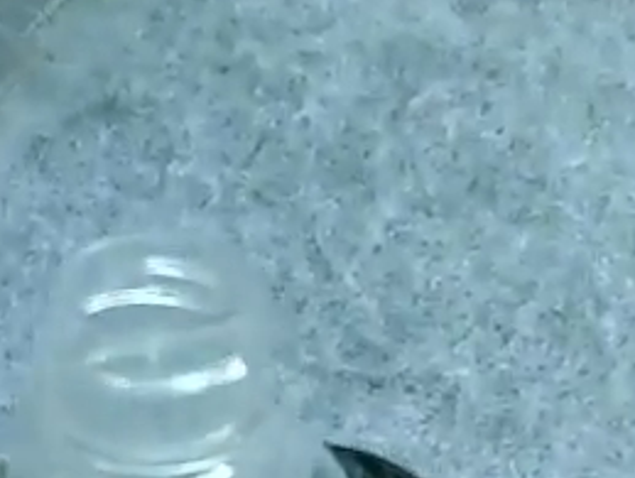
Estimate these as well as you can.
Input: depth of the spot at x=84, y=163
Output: Maybe 20 cm.
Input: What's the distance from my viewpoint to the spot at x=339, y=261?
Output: Roughly 22 cm.
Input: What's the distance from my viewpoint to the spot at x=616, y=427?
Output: Maybe 23 cm.
